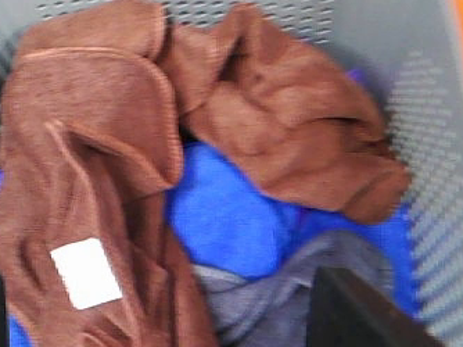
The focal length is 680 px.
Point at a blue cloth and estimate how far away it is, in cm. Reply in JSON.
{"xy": [232, 213], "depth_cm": 36.6}
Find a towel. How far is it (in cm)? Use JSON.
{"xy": [86, 185], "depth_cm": 26.6}
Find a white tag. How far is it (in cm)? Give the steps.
Pixel: (86, 274)
Opposite edges: (73, 243), (99, 304)
Span in pixels = √((99 - 73)² + (304 - 243)²) = 66 px
Physical span ≈ 2.8 cm
Depth = focal length × physical span / span in pixels = 680 × 2.8 / 66 = 28.8 cm
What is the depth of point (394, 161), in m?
0.361
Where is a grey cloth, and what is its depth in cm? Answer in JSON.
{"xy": [273, 321], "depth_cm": 33.7}
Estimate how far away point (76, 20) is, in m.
0.391
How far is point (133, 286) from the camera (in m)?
0.276
